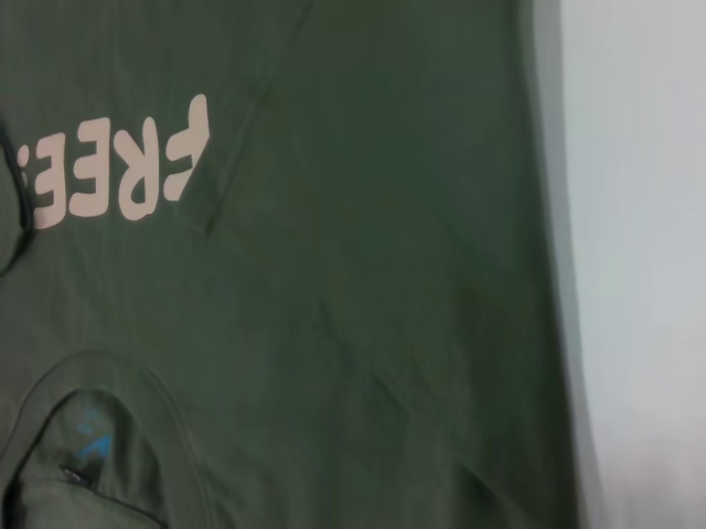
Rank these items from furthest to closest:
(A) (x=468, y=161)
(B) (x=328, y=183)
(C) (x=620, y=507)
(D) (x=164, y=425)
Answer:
(D) (x=164, y=425)
(B) (x=328, y=183)
(A) (x=468, y=161)
(C) (x=620, y=507)

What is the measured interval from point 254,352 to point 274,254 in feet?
0.140

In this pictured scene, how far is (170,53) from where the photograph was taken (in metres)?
0.331

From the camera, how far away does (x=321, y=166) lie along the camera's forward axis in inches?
10.57

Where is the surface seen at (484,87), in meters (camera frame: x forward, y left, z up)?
(0.229, -0.043, 0.061)

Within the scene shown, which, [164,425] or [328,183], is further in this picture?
[164,425]

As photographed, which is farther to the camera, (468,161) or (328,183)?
(328,183)

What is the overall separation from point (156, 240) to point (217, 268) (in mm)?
47

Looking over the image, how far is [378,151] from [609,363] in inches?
4.40

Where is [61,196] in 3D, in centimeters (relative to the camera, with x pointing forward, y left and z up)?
(38.0, 16.8, 3.9)

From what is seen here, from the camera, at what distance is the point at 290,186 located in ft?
0.912

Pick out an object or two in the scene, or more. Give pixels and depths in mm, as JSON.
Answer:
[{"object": "collar", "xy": [121, 375], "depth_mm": 332}]

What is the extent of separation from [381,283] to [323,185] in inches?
1.93

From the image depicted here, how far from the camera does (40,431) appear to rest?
36.9cm

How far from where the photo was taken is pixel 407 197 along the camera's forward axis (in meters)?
0.244

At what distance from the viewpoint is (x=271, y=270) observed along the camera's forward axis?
281mm

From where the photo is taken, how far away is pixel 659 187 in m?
0.196

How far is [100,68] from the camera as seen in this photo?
366mm
